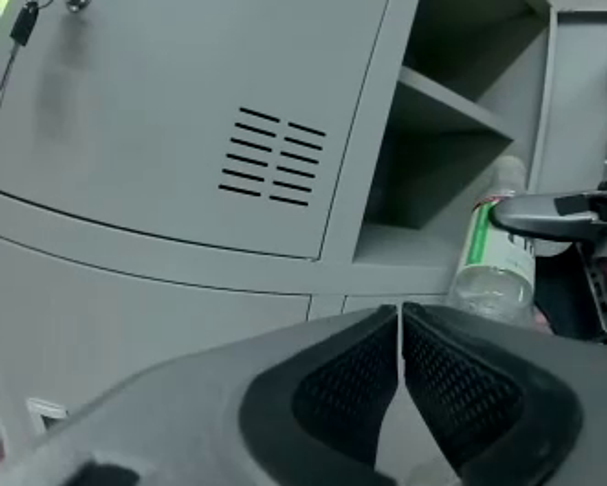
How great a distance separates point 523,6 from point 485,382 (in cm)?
51.6

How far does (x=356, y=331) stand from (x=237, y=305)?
14.9 centimetres

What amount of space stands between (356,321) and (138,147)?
0.567 feet

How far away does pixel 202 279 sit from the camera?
0.214 meters

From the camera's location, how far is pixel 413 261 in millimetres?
284

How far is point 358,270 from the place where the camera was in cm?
24.5

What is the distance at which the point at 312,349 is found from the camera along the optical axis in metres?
0.085

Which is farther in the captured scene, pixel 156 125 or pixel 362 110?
pixel 362 110

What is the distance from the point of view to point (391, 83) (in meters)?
0.198

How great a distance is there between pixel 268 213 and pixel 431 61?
585mm

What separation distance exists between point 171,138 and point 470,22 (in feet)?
1.754

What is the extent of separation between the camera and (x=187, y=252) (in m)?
0.206

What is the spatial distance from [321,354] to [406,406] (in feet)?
1.029

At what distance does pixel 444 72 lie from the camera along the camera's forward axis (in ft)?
1.537

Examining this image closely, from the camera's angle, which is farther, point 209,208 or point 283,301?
point 283,301

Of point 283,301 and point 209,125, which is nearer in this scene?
point 209,125

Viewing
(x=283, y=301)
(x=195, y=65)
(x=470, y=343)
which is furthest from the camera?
(x=283, y=301)

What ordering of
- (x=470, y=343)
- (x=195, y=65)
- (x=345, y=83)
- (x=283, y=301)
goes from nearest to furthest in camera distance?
(x=470, y=343)
(x=195, y=65)
(x=345, y=83)
(x=283, y=301)

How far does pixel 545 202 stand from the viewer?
15.5cm

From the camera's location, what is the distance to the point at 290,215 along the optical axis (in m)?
0.215

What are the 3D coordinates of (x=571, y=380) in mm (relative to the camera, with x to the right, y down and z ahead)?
(58, 38, 46)

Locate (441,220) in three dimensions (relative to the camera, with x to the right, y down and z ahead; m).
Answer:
(0.256, -0.034, 0.482)

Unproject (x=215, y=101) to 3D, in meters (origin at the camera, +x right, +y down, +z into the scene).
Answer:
(-0.065, -0.092, 0.177)
